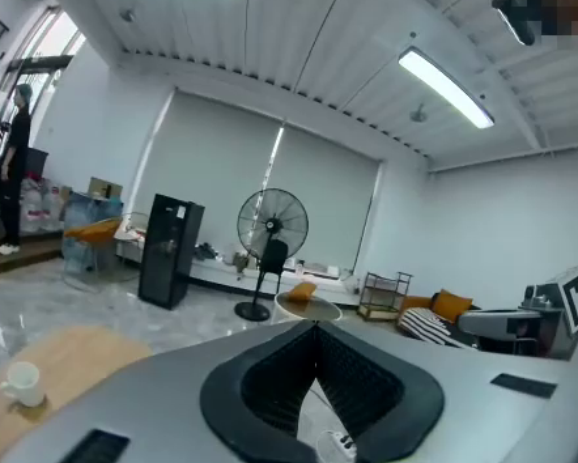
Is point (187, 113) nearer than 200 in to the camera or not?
yes

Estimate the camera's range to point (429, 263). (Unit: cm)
292.3 cm

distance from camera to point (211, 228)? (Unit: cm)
284.4 cm

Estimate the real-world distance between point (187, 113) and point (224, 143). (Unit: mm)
785 mm

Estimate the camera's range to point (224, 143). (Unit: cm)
274.7 cm

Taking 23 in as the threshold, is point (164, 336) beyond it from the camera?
yes

